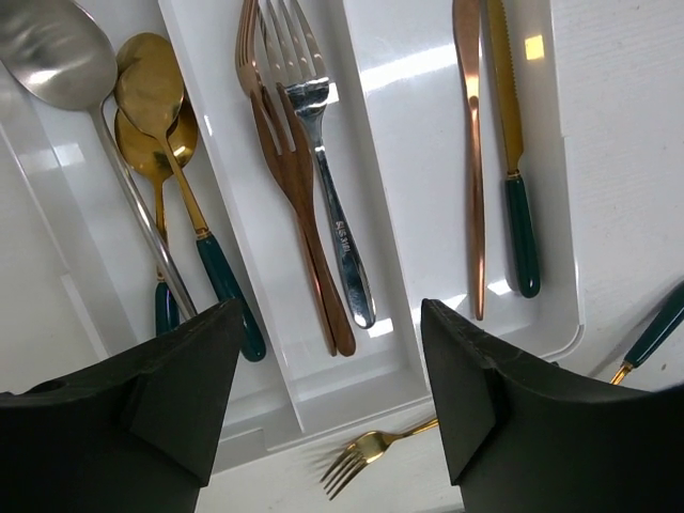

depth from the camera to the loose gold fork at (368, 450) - 12 inches.
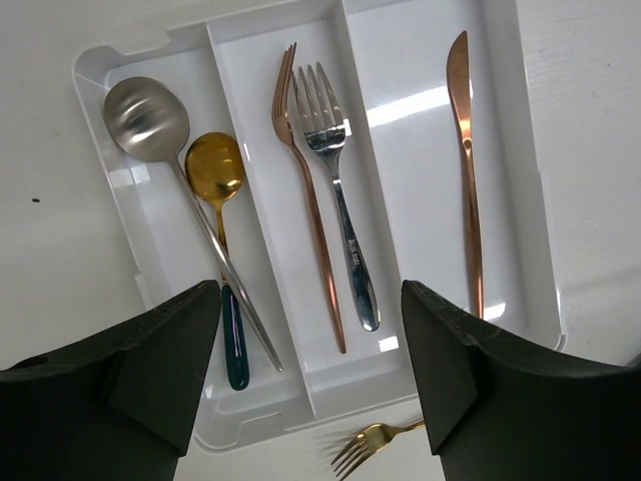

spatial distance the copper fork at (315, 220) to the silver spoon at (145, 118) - 5 inches.
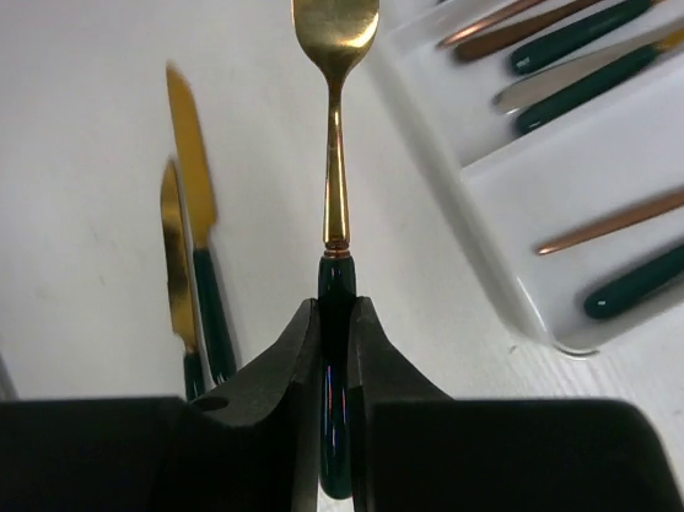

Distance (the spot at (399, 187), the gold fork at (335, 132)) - 5 inches.
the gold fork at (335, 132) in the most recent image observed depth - 5 inches.
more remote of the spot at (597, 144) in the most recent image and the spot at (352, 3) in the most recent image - The spot at (597, 144) in the most recent image.
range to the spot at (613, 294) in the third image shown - 9 inches.
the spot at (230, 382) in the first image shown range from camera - 5 inches.
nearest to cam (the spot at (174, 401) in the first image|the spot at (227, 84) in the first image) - The spot at (174, 401) in the first image.
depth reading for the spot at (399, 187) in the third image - 11 inches.
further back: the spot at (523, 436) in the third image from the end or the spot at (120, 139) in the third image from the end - The spot at (120, 139) in the third image from the end.
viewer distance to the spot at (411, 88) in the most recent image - 10 inches.
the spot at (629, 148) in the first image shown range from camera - 11 inches.
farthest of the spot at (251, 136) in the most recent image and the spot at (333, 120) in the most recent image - The spot at (251, 136) in the most recent image.
